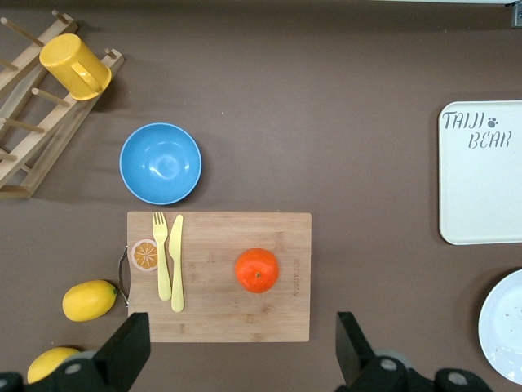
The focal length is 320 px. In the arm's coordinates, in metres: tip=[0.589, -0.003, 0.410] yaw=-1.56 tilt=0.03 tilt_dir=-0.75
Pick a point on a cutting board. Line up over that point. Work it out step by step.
Cutting board: at (222, 312)
Going straight down, the gripper lands at: (253, 219)
Gap right in the picture: about -0.062 m
Gap up in the picture: about -0.168 m
Picture right, in the arm's axes = (cos(yaw), sin(yaw)) = (cos(-1.56), sin(-1.56)) = (0.011, -1.000)
Picture up, in the arm's axes = (-sin(yaw), cos(yaw)) = (1.000, 0.011)
Move = gap right * picture right + gap up * picture up = -0.062 * (0.011, -1.000) + (-0.168) * (1.000, 0.011) = (-0.169, 0.060) m
Goal = tip + move = (0.589, -0.003) + (-0.169, 0.060) = (0.420, 0.057) m
Length of the move = sqrt((-0.169)^2 + 0.060^2) = 0.179 m
Lined up before moving (within 0.02 m)? 0.179 >= 0.02, so no
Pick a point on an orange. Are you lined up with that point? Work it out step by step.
Orange: at (256, 265)
Going straight down, the gripper lands at: (253, 219)
Gap right in the picture: about 0.003 m
Gap up in the picture: about -0.067 m
Picture right, in the arm's axes = (cos(yaw), sin(yaw)) = (cos(-1.56), sin(-1.56)) = (0.011, -1.000)
Picture up, in the arm's axes = (-sin(yaw), cos(yaw)) = (1.000, 0.011)
Move = gap right * picture right + gap up * picture up = 0.003 * (0.011, -1.000) + (-0.067) * (1.000, 0.011) = (-0.067, -0.004) m
Goal = tip + move = (0.589, -0.003) + (-0.067, -0.004) = (0.522, -0.007) m
Length of the move = sqrt((-0.067)^2 + (-0.004)^2) = 0.067 m
Lined up (within 0.02 m)? 0.067 >= 0.02, so no
